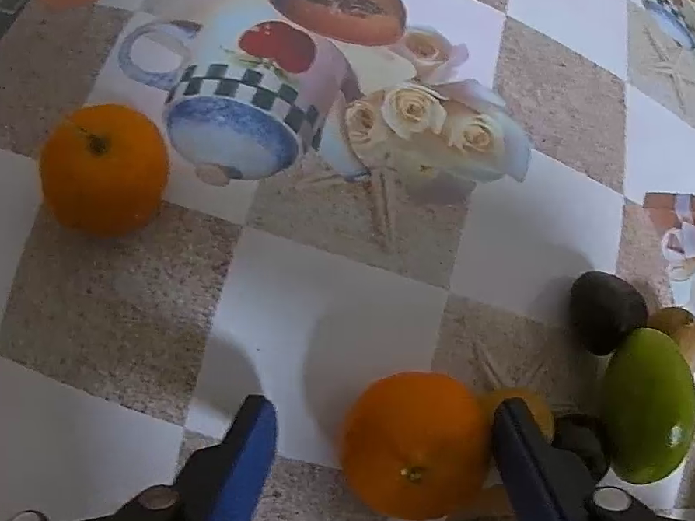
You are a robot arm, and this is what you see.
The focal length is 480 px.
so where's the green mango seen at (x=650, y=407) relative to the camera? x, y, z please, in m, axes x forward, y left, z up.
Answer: (0.130, -0.085, -0.040)
